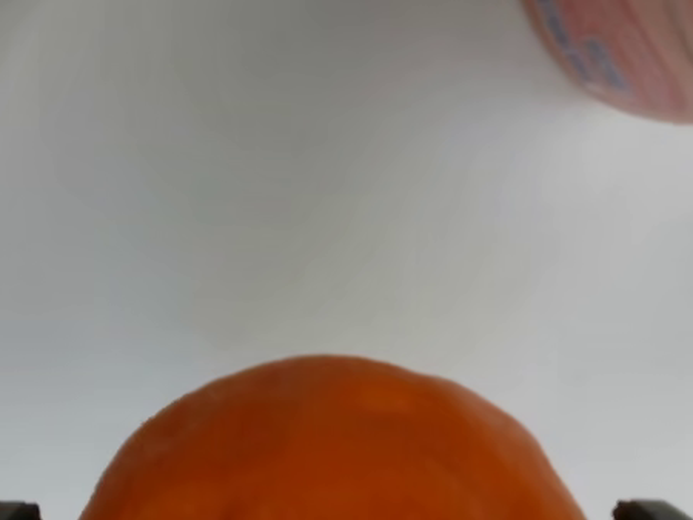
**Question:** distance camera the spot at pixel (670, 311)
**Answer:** Approximately 7.8 inches.

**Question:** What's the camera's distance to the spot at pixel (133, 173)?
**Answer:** Depth: 7.4 inches.

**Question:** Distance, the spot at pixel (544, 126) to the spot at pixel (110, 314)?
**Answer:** Approximately 3.8 inches.

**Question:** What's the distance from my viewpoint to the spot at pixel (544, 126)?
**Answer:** Roughly 7.4 inches.

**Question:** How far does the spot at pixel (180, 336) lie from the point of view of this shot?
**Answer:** Depth: 7.8 inches.

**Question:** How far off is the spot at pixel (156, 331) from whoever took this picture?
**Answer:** Estimated at 7.8 inches.

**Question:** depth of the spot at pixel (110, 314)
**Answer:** Looks like 7.8 inches.

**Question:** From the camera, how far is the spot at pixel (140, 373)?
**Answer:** That's 7.9 inches.

